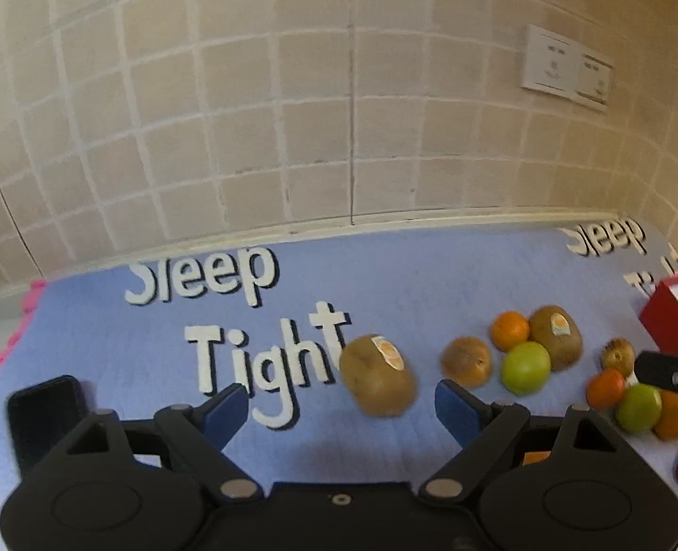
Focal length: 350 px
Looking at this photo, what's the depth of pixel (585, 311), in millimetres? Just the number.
335
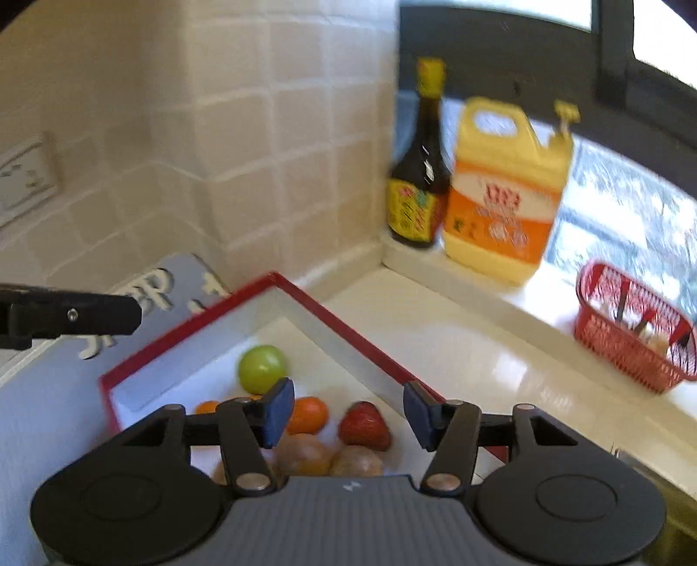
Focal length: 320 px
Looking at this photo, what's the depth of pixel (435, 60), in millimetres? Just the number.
288
